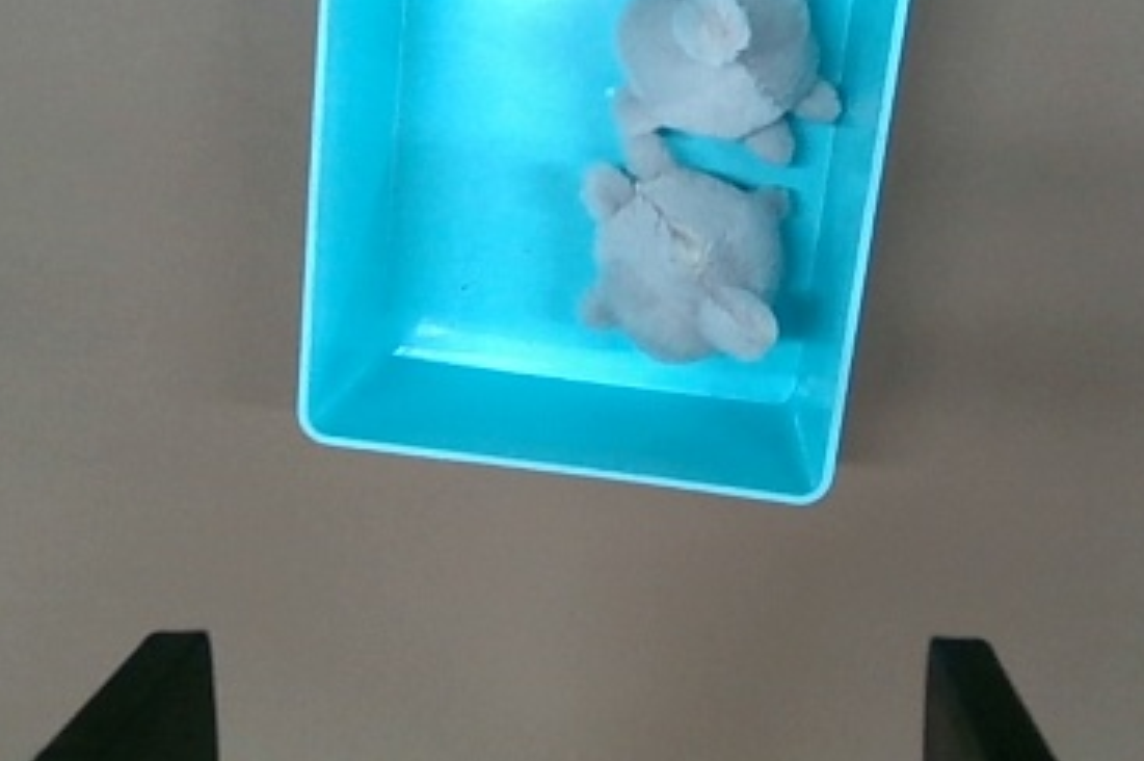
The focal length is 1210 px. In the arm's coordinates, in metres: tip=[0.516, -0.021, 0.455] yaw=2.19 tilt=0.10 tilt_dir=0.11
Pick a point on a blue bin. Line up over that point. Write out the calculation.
Blue bin: at (366, 85)
Going straight down, the gripper lands at: (667, 230)
Offset right in the picture ≈ -0.139 m
Offset up in the picture ≈ 0.068 m
Picture right, in the arm's axes = (cos(yaw), sin(yaw)) = (cos(2.19), sin(2.19)) = (-0.580, 0.814)
Picture up, in the arm's axes = (-sin(yaw), cos(yaw)) = (-0.814, -0.580)
Move = offset right × picture right + offset up × picture up = -0.139 × (-0.580, 0.814) + 0.068 × (-0.814, -0.580) = (0.025, -0.153) m
Target = tip + move = (0.516, -0.021) + (0.025, -0.153) = (0.541, -0.174) m
Distance to move = √(0.025² + (-0.153)²) = 0.155 m
Lined up before the move (within 0.02 m)? 0.155 ≥ 0.02, so no
